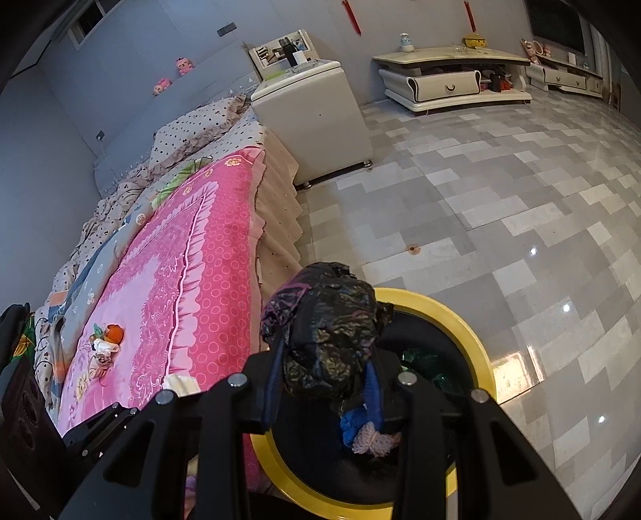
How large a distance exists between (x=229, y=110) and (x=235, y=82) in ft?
1.23

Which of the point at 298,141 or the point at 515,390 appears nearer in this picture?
the point at 515,390

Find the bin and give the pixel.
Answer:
[477, 348]

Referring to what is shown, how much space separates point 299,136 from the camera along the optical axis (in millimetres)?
1054

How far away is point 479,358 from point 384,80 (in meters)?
2.27

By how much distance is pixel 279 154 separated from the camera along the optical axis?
1008mm

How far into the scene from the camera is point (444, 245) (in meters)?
0.81

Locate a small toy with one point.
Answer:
[106, 342]

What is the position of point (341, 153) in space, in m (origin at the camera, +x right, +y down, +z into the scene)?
(0.111, -0.612, 1.158)

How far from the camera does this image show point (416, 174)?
107.2cm

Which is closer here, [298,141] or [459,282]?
[459,282]

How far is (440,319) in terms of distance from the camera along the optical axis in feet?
0.79

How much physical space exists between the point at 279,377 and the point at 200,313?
0.935ft

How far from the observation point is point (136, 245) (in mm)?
668

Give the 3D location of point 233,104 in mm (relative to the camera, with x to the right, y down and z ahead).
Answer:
(-588, -1147, 1308)

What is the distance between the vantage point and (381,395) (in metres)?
0.07

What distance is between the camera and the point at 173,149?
131.0 cm

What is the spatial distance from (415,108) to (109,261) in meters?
1.97

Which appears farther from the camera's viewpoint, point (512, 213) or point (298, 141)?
point (298, 141)

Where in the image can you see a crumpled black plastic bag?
[329, 340]
